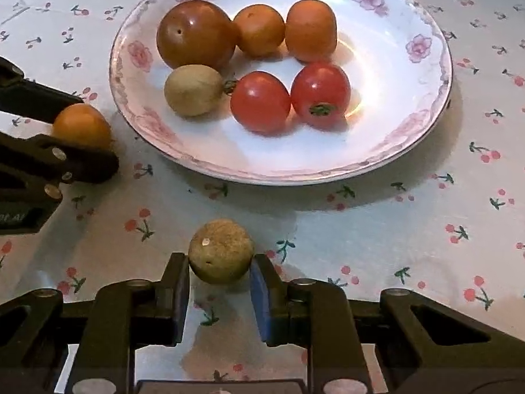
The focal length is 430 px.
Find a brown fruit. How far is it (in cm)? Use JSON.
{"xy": [221, 250], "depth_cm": 14.2}
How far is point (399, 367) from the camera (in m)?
0.070
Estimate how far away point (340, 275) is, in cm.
17.6
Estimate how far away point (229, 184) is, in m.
0.209
